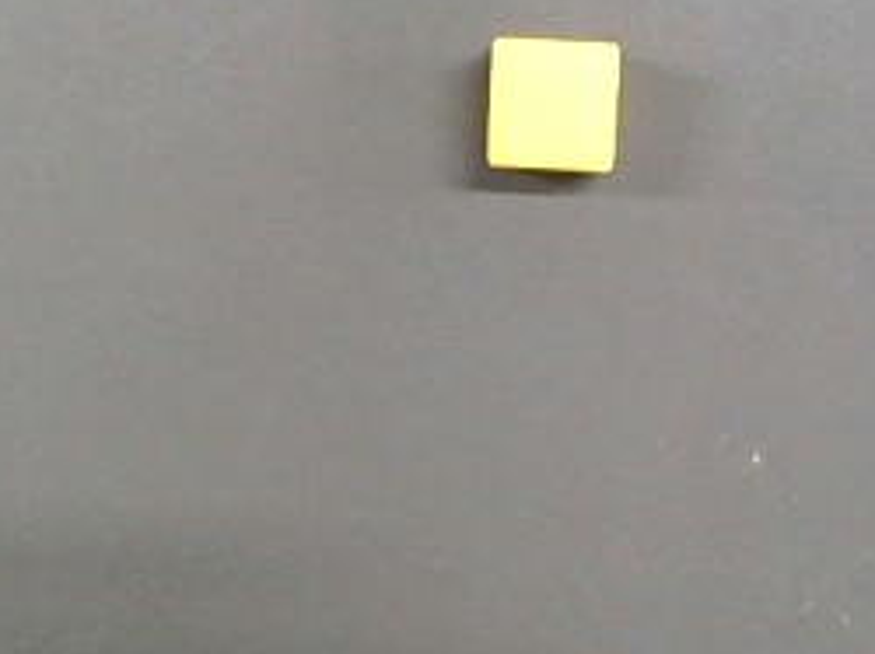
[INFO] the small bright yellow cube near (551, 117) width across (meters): 0.05
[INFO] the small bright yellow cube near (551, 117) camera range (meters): 0.53
